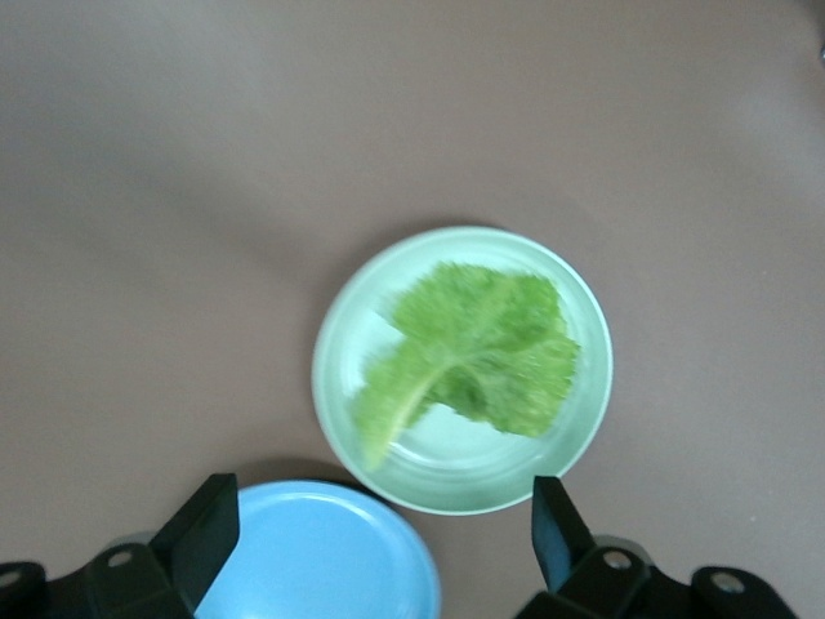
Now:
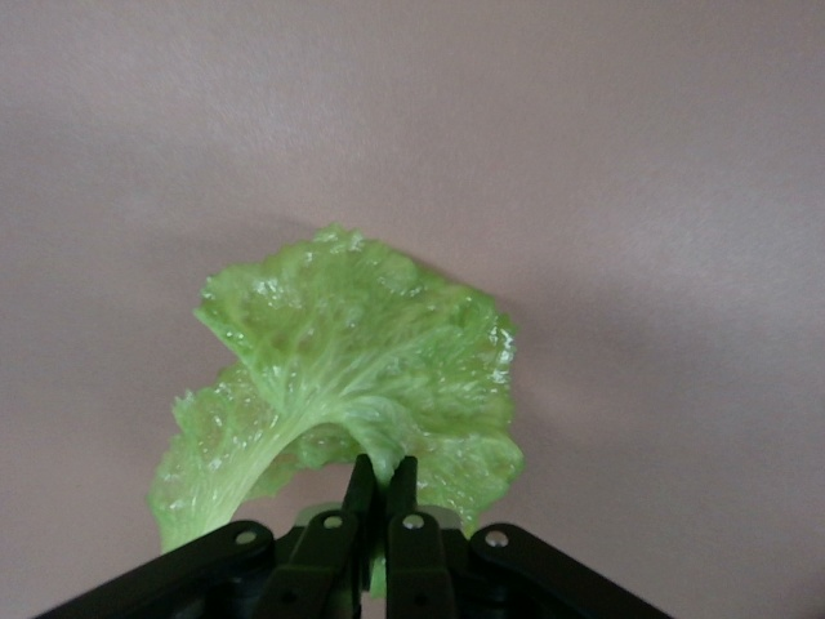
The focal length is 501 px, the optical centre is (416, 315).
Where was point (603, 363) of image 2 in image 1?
[104, 226]
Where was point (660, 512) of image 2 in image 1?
[125, 351]
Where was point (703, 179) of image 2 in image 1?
[197, 124]
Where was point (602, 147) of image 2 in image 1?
[132, 76]
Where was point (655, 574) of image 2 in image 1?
[113, 398]
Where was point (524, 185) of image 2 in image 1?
[70, 79]
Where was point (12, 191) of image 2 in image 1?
out of view
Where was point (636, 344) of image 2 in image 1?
[130, 222]
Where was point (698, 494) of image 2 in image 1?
[155, 347]
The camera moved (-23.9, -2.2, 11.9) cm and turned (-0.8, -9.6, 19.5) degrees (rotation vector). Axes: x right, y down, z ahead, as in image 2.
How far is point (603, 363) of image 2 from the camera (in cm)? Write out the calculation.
Match in image 1: (104, 226)
Lens distortion: small
With the camera's turn undone = (104, 226) rotated by (0.8, 9.6, -19.5) degrees = (197, 314)
Shift in x = 197 - 603 = -406 px
Pixels from centre = 197 - 416 = -219 px
Depth = (focal length * move right - pixels from centre * move ahead) / shift = (501 * (-23.9) - (-219) * 11.9) / (-406) = (-11973.9 - (-2606.1)) / (-406) = -9367.8 / (-406) = 23.1 cm
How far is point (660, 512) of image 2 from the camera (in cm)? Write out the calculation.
Match in image 1: (125, 351)
Lens distortion: small
With the camera's turn undone = (125, 351) rotated by (0.8, 9.6, -19.5) degrees = (252, 416)
Shift in x = 252 - 660 = -408 px
Pixels from centre = 252 - 416 = -164 px
Depth = (focal length * move right - pixels from centre * move ahead) / shift = (501 * (-23.9) - (-164) * 11.9) / (-408) = (-11973.9 - (-1951.6)) / (-408) = -10022.3 / (-408) = 24.6 cm
